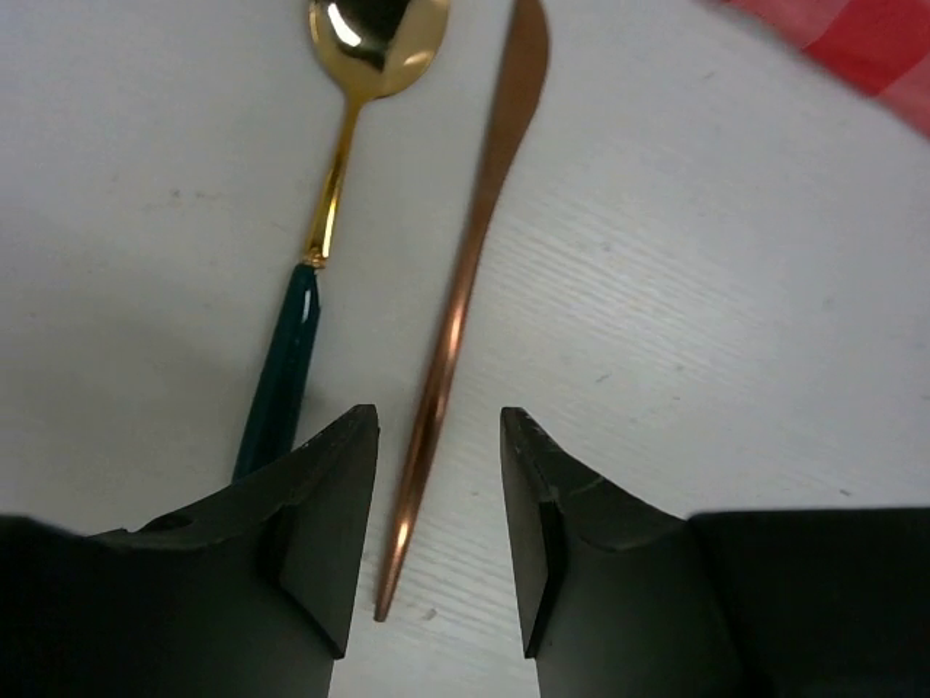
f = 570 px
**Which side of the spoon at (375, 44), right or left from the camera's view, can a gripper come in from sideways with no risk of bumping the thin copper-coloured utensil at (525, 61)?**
left

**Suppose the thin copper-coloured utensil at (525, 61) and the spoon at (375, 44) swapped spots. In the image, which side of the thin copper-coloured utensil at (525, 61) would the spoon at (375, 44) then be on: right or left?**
right

